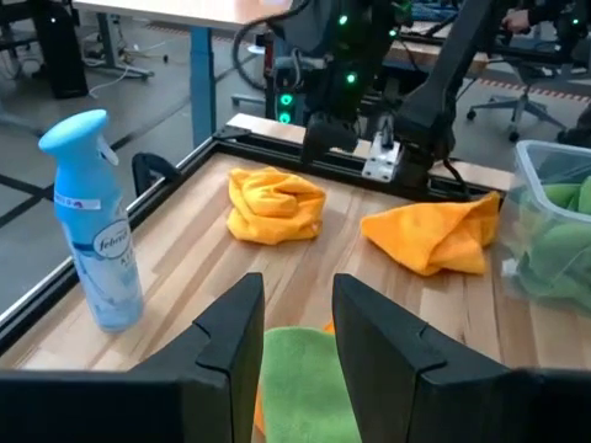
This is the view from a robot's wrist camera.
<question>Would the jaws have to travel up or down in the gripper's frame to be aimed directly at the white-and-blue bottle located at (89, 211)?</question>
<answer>down</answer>
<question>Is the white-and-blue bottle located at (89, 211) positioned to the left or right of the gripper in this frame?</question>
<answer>left</answer>
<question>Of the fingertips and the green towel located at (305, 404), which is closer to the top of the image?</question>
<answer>the fingertips</answer>
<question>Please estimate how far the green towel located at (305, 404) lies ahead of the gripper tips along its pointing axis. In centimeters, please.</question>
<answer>around 17.3 centimeters</answer>
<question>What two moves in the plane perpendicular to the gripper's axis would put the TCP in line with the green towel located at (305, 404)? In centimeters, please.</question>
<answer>right by 2.3 centimeters, down by 20.6 centimeters</answer>
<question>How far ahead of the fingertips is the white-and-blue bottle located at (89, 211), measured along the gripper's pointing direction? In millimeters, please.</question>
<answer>around 232 millimeters</answer>
